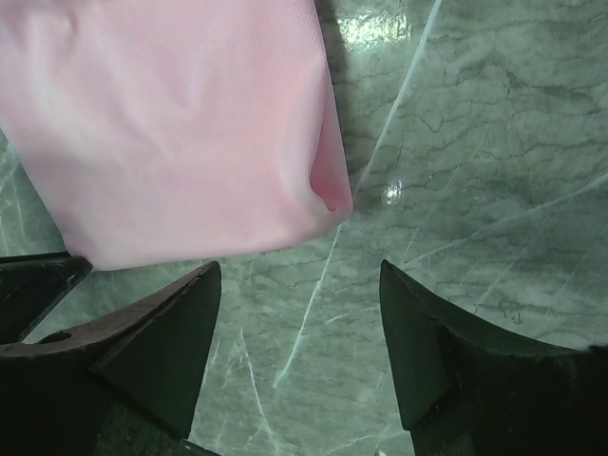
Question: In gripper-forward terms, how far away is the pink cloth near <172, 127> from the tips? Measure in cm.
Answer: 8.8

Question: How far left/right must the TCP travel to sit in line with the pink cloth near <172, 127>? Measure in cm. Count left as positive.
Answer: 7.1

